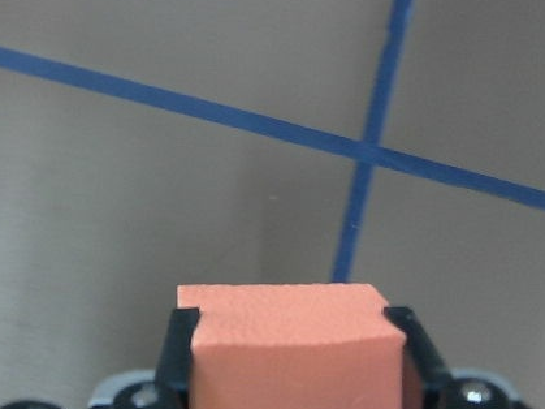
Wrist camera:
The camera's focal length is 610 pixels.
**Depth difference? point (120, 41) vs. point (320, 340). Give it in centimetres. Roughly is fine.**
I'd say 16 centimetres.

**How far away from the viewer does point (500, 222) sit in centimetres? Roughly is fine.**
The camera is 33 centimetres from point (500, 222).

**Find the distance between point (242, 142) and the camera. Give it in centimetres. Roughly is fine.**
About 31 centimetres.

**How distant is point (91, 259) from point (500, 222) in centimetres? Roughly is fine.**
It comes to 21 centimetres.

